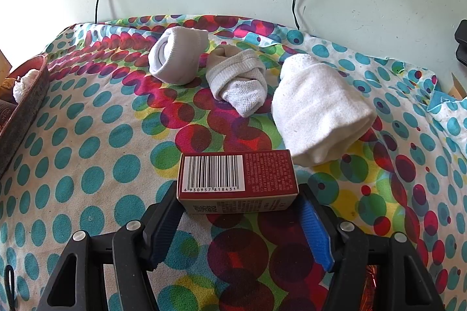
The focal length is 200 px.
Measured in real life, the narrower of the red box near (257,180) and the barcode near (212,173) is the barcode.
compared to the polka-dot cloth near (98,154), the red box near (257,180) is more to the right in this shot.
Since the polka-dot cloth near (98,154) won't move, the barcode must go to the left in the image to meet it.
